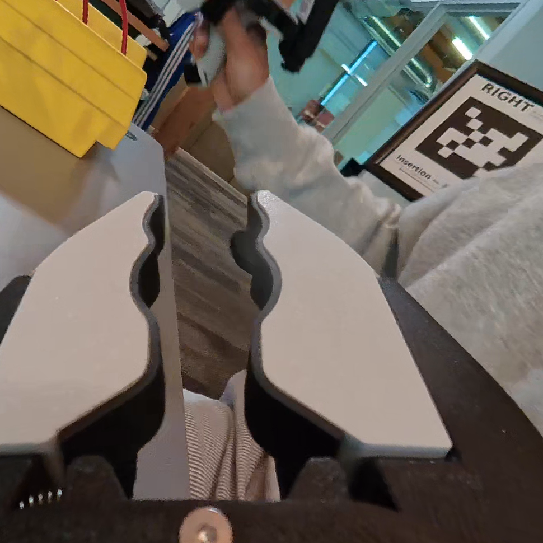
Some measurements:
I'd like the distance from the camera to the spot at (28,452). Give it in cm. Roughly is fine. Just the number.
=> 6
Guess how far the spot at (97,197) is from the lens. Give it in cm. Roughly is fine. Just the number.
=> 36
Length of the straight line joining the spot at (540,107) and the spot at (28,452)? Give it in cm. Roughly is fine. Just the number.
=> 100
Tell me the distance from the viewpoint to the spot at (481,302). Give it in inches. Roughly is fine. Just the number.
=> 14
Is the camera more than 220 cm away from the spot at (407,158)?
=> No.
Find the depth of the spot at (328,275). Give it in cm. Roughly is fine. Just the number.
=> 10
